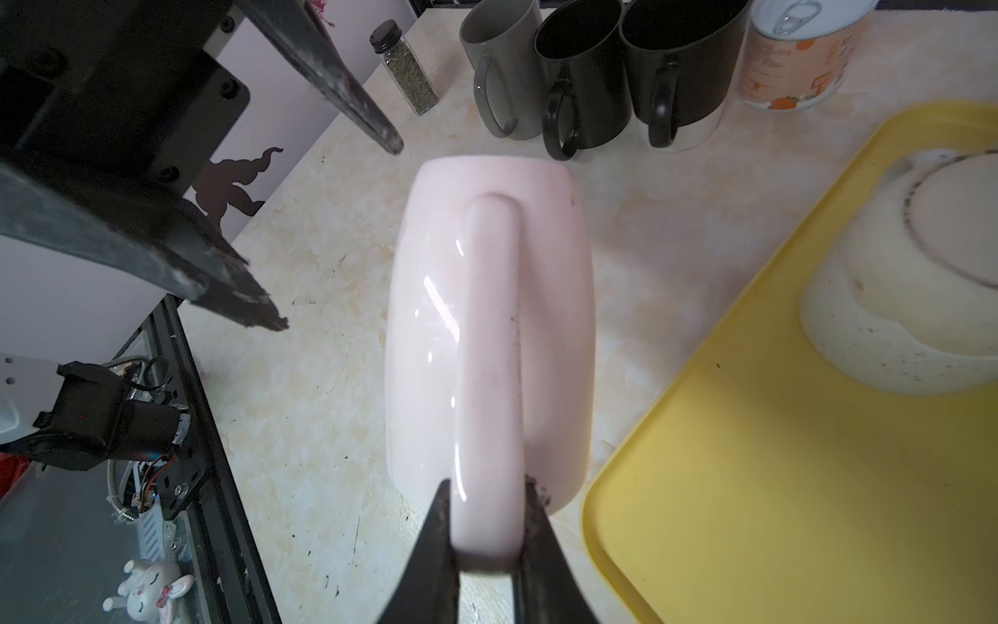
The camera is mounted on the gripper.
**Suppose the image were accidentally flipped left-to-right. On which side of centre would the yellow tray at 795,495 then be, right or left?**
left

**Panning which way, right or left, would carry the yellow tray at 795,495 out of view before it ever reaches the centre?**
left

